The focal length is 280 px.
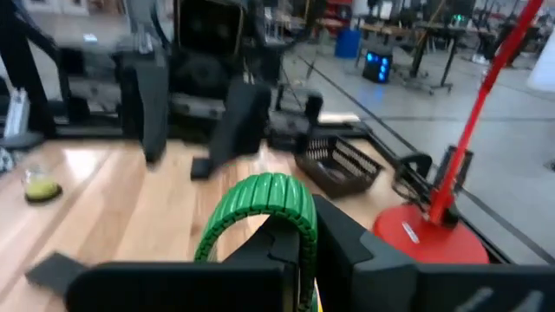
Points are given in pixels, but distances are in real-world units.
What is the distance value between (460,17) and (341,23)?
2.051m

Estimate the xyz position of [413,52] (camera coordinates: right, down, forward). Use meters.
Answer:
(2.444, -1.948, 5.106)

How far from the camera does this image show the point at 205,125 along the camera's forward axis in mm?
221

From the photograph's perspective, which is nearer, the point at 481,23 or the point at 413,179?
the point at 413,179

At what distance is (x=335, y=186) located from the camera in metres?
0.463

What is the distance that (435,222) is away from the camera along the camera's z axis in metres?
0.357

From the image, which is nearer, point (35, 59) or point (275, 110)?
point (275, 110)

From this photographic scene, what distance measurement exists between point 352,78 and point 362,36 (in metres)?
1.145

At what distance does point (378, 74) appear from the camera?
493.4 centimetres

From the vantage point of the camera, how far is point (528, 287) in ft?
0.117

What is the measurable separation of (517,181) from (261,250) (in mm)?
3094

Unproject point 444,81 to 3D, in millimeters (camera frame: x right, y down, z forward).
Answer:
(2922, -1384, 4948)

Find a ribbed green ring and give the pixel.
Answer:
(261, 203)

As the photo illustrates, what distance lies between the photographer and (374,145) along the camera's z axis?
67.9cm

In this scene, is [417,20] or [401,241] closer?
[401,241]

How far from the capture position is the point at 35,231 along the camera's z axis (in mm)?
374

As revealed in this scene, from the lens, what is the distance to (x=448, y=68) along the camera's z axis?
517.5 centimetres
